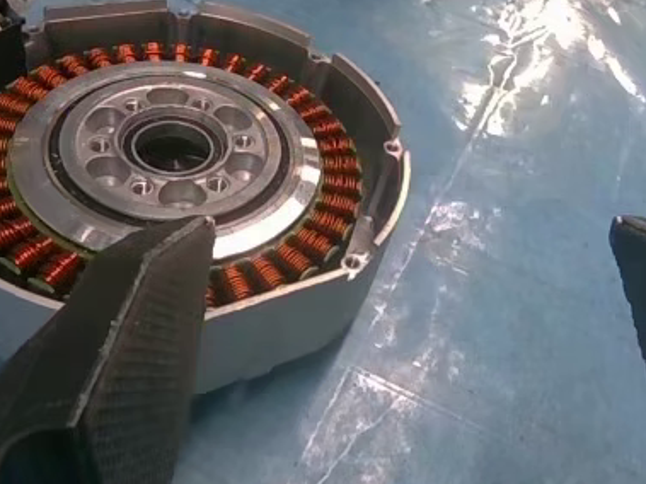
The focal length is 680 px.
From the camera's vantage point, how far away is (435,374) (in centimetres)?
14.5

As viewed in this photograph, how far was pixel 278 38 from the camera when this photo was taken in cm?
15.5

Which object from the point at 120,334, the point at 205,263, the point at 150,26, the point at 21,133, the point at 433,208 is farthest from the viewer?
the point at 433,208

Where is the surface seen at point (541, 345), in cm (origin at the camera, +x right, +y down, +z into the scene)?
(5.1, 2.4, 15.5)

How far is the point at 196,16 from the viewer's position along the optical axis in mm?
157

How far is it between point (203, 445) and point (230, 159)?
0.180ft

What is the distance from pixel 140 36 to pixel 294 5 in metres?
0.09

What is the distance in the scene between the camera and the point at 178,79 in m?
0.15

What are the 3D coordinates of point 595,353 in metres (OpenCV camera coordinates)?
(0.064, 0.026, 0.156)

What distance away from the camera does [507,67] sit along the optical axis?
9.07 inches

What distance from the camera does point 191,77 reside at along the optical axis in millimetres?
148

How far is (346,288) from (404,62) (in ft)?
0.41

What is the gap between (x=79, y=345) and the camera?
2.64 inches

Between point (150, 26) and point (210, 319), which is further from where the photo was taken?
point (150, 26)

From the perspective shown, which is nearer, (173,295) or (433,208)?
(173,295)

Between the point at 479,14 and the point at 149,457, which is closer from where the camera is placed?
the point at 149,457

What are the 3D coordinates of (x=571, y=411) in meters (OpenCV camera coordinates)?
(0.054, 0.037, 0.145)

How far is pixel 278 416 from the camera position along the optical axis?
133mm

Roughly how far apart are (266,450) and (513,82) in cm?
15.4

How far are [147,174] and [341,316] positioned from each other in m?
0.05

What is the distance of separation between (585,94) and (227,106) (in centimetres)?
14.3

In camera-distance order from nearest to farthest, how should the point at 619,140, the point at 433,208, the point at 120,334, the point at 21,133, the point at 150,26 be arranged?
the point at 120,334 → the point at 21,133 → the point at 150,26 → the point at 433,208 → the point at 619,140

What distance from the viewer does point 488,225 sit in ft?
0.58
